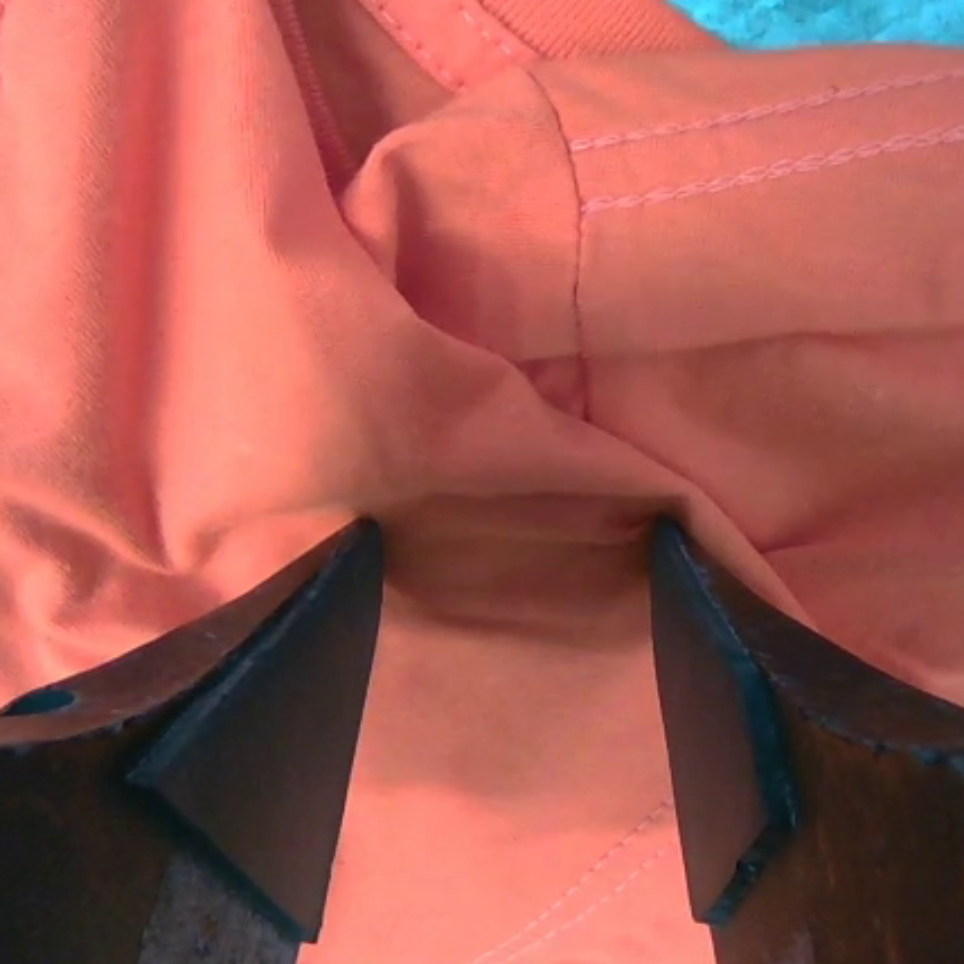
Distance from the jaw tips to the orange cloth at column 242, row 224 along the approach axis? No need to be exact. 0.02 metres
Would the gripper have to move left or right to meet the orange cloth at column 242, row 224? left
